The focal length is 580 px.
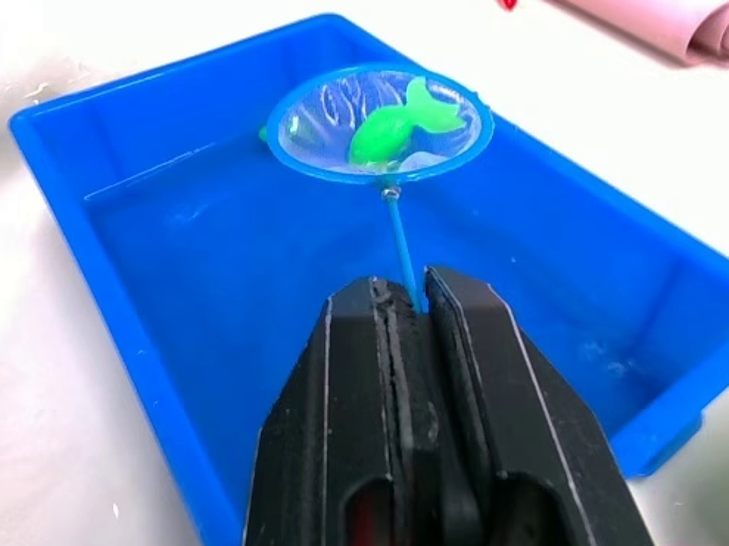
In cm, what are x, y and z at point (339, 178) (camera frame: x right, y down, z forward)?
(-0.8, -3.0, 18.4)

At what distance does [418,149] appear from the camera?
0.191 meters

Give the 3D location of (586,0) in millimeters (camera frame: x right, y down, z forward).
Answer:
(203, -248, 512)

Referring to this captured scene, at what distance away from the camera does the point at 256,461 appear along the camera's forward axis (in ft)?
0.207

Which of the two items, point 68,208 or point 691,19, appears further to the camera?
point 691,19

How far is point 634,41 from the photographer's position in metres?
0.494

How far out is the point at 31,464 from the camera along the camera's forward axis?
0.251 metres

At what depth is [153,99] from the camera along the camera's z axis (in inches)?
12.22

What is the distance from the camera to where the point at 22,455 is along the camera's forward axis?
253 millimetres

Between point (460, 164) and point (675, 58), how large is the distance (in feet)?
1.314

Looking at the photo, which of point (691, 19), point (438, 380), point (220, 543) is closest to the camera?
point (438, 380)

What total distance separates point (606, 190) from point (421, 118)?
0.093 meters

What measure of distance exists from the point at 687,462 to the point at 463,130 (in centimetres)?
15.9

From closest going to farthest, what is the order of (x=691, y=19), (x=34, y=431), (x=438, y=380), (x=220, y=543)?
1. (x=438, y=380)
2. (x=220, y=543)
3. (x=34, y=431)
4. (x=691, y=19)

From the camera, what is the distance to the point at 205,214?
1.088 ft

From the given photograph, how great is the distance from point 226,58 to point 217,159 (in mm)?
60

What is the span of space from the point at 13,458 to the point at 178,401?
12.7cm

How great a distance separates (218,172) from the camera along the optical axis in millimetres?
348

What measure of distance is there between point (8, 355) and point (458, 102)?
24.6cm

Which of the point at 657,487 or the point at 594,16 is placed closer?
the point at 657,487

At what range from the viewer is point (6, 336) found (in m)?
0.294

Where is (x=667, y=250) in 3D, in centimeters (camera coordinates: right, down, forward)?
(11.8, -0.9, 22.3)

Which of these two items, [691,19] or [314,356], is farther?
[691,19]
